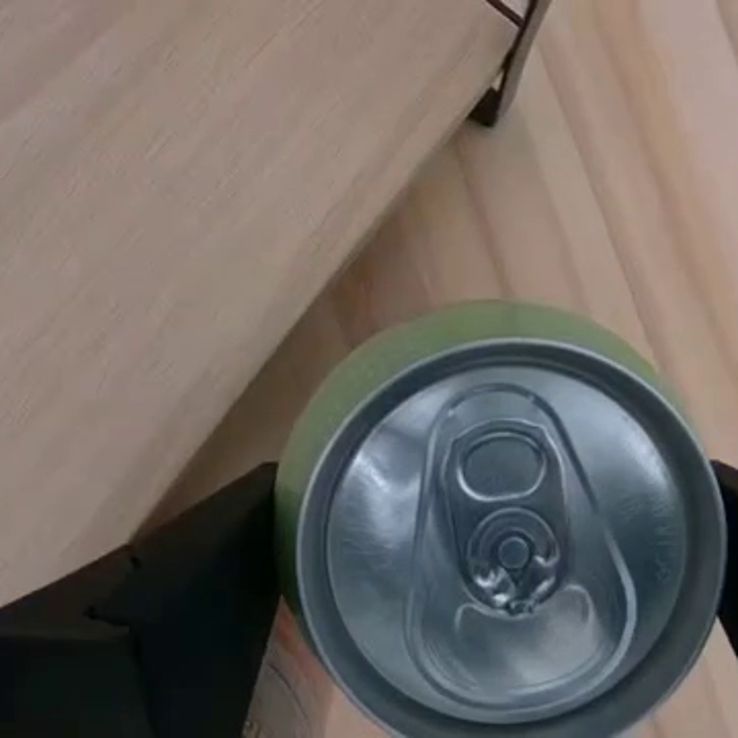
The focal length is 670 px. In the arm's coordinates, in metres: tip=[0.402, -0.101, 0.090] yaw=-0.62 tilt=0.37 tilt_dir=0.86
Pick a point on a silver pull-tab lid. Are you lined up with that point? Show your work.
Silver pull-tab lid: at (497, 513)
Spot straight below the gripper: (501, 485)
Offset right in the picture ~ -0.004 m
Offset up in the picture ~ 0.001 m
Picture right, in the arm's axes = (cos(yaw), sin(yaw)) = (cos(-0.62), sin(-0.62)) = (0.814, -0.581)
Picture up, in the arm's axes = (-sin(yaw), cos(yaw)) = (0.581, 0.814)
Move = offset right * picture right + offset up * picture up = -0.004 * (0.814, -0.581) + 0.001 * (0.581, 0.814) = (-0.003, 0.003) m
New position = tip + move = (0.402, -0.101) + (-0.003, 0.003) = (0.399, -0.098) m
Length of the move = sqrt((-0.003)**2 + 0.003**2) = 0.004 m
Lined up (within 0.02 m)? 0.004 < 0.02, so yes
